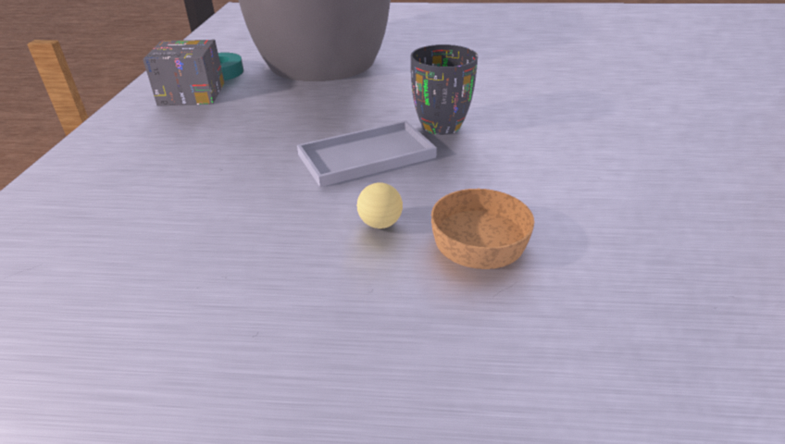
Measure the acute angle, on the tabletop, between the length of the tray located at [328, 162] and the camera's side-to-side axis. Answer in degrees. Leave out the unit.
25
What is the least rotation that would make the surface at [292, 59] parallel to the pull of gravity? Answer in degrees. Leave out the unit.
19
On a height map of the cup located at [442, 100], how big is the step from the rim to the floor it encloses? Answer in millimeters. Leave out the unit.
78
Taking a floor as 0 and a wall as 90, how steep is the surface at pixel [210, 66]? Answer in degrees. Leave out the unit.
90
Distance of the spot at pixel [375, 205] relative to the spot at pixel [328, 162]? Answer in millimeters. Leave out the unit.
136
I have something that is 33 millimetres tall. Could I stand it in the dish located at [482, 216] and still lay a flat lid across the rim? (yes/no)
No
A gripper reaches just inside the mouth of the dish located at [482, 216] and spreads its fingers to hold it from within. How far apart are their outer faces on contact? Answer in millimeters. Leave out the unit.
81
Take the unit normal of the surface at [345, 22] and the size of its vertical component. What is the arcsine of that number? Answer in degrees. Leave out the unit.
7
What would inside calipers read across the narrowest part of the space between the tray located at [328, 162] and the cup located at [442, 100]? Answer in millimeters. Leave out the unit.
13
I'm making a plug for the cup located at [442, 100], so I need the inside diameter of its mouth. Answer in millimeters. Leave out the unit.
69
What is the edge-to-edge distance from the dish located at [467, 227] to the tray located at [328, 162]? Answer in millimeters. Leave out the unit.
99
